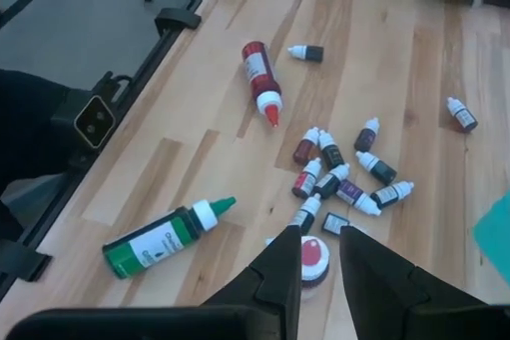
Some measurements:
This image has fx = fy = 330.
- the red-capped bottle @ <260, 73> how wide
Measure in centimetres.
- Best guess: 3.0 cm.
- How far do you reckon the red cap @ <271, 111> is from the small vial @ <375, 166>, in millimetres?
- Roughly 129 mm in a straight line.
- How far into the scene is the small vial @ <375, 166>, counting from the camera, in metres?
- The camera is 0.345 m from the small vial @ <375, 166>.
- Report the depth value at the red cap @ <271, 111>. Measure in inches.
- Roughly 14.3 in from the viewpoint.
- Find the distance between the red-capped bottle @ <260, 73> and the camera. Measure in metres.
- I'd say 0.375 m.
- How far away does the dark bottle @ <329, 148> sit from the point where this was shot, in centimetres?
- I'd estimate 35.2 cm.
